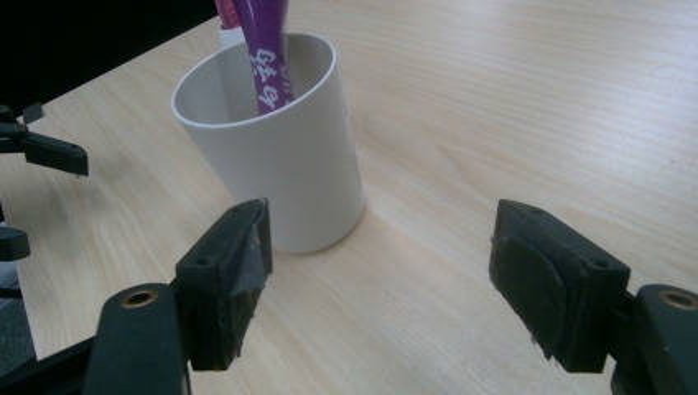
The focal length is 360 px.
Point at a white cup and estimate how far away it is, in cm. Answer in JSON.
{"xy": [280, 153], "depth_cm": 15.0}
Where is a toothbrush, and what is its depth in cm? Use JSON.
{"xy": [257, 18], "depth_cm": 14.7}
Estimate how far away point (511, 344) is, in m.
0.154
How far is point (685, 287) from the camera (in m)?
0.155
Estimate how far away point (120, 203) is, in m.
0.275
